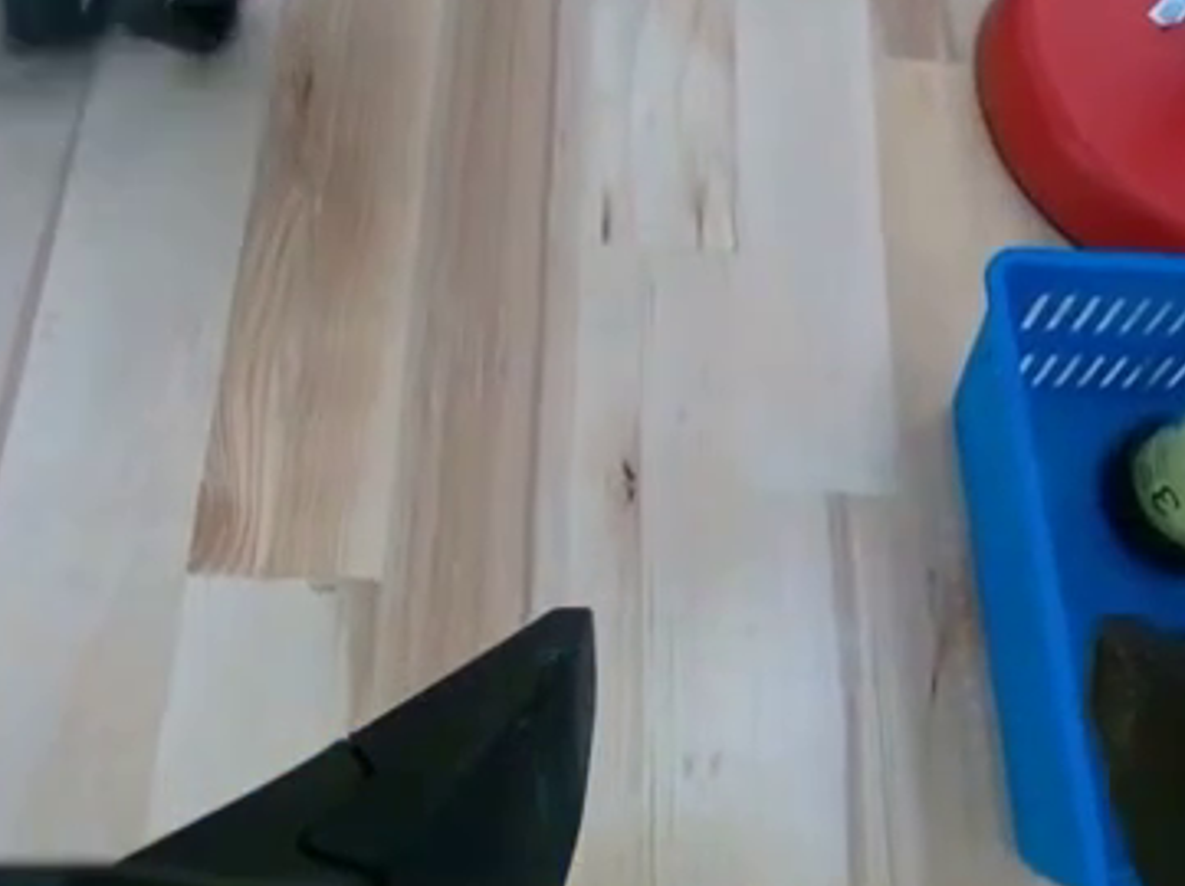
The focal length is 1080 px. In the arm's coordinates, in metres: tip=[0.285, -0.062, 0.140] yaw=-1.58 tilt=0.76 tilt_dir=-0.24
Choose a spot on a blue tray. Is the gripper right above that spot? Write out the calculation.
Blue tray: pixel (1055, 618)
Going straight down, the gripper lands at: (645, 794)
Offset right in the picture ≈ 0.079 m
Offset up in the picture ≈ 0.033 m
Picture right, in the arm's axes = (cos(yaw), sin(yaw)) = (cos(-1.58), sin(-1.58)) = (-0.009, -1.000)
Picture up, in the arm's axes = (-sin(yaw), cos(yaw)) = (1.000, -0.009)
Move = offset right · picture right + offset up · picture up = 0.079 · (-0.009, -1.000) + 0.033 · (1.000, -0.009) = (0.032, -0.079) m
Goal = tip + move = (0.285, -0.062) + (0.032, -0.079) = (0.317, -0.141) m
Length of the move = √(0.032² + (-0.079)²) = 0.085 m
Lined up (within 0.02 m)? 0.085 ≥ 0.02, so no
